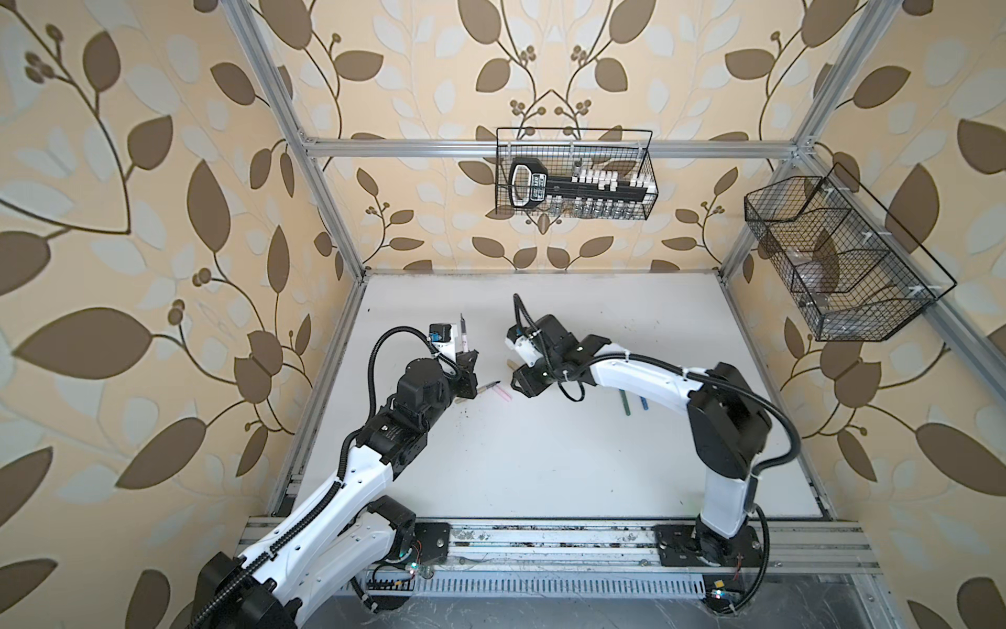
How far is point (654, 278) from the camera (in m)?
1.223
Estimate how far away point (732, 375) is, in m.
0.508
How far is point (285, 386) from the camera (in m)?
0.901
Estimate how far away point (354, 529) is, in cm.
60.6
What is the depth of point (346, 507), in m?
0.477
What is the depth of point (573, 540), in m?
0.764
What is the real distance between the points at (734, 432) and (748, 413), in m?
0.041
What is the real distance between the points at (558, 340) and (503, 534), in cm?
40.9
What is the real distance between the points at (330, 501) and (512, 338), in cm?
44.6
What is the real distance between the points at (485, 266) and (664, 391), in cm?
81.6
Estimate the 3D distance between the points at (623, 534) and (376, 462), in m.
0.525
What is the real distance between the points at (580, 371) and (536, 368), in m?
0.174
